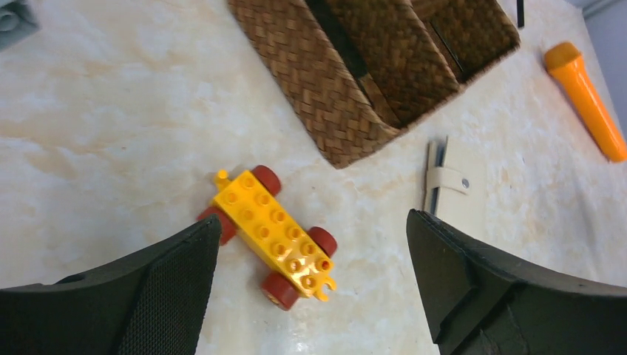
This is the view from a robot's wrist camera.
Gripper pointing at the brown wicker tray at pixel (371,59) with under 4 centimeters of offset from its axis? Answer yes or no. no
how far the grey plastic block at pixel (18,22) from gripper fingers 22.9 centimeters
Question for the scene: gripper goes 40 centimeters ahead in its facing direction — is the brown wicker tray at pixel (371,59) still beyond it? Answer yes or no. no
